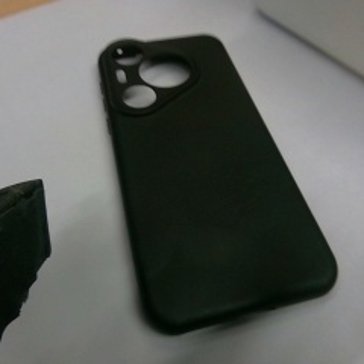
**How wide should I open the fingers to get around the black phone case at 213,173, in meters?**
0.075 m

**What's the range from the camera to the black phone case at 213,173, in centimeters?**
14.8 cm

